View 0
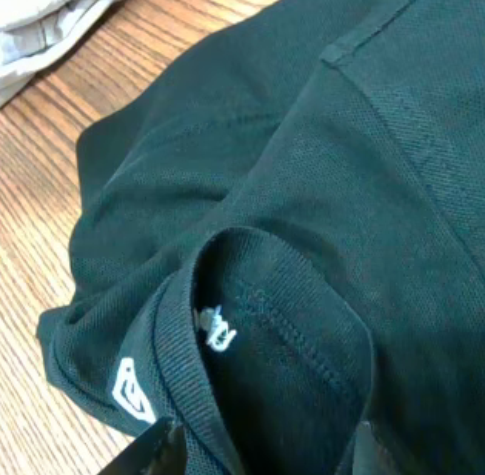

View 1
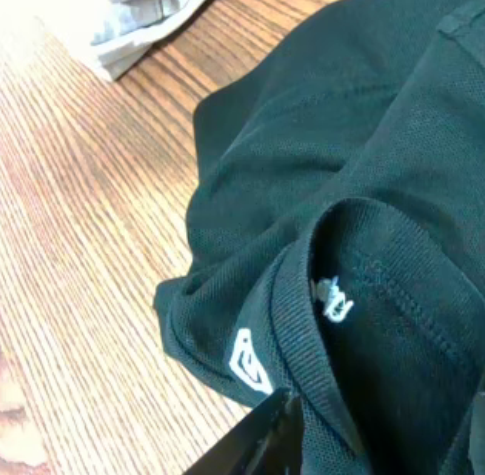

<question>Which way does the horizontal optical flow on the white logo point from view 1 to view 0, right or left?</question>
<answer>Left</answer>
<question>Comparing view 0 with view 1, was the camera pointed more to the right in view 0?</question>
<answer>Yes</answer>
